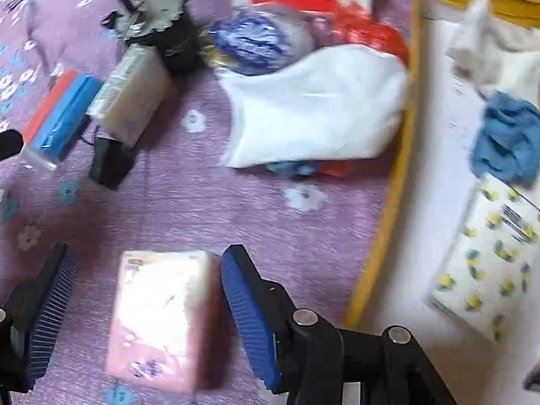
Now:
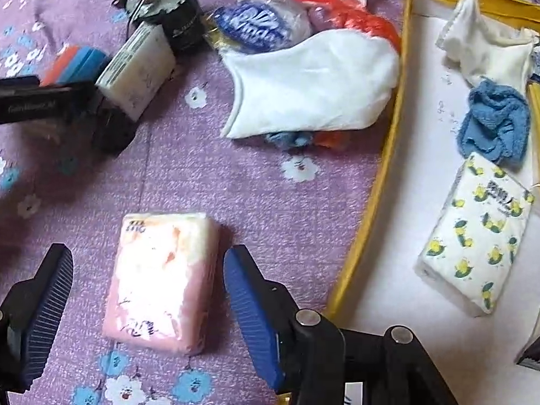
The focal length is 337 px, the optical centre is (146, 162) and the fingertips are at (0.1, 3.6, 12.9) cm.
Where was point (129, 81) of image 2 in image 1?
[123, 108]
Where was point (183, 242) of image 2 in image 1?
[184, 282]
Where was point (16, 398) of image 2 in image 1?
out of view
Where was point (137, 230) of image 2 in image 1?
[136, 269]
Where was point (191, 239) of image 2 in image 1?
[192, 278]
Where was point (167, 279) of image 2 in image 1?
[169, 318]
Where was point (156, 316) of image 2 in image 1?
[159, 356]
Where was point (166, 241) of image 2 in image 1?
[167, 281]
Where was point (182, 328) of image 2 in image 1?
[185, 369]
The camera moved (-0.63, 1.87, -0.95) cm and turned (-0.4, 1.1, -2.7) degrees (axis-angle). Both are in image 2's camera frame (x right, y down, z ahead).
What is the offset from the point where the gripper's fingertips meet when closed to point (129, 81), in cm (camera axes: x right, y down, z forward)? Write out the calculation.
Same point in image 1: (123, 108)
Lens distortion: too large to triangulate
Depth ≈ 23.0 cm
Right of the camera = (x - centre x) · depth / focal length = (129 - 146) · 23.0 / 337 = -1.2 cm
Down from the camera = (y - centre y) · depth / focal length = (81 - 162) · 23.0 / 337 = -5.5 cm
From the fingertips = (right, down, depth) - fingertips = (-1.2, -5.5, 23.0) - (0.1, 3.6, 12.9) = (-1.3, -9.1, 10.1) cm
Would closing now pinch that exact spot? no
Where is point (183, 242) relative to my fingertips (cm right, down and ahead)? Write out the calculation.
Same point in image 1: (184, 282)
Lens distortion: too large to triangulate
Depth ≈ 17.1 cm
Right of the camera = (x - centre x) · depth / focal length = (183 - 146) · 17.1 / 337 = 1.9 cm
Down from the camera = (y - centre y) · depth / focal length = (242 - 162) · 17.1 / 337 = 4.1 cm
From the fingertips = (right, down, depth) - fingertips = (1.9, 4.1, 17.1) - (0.1, 3.6, 12.9) = (1.8, 0.5, 4.2) cm
Would closing now pinch that exact spot? no
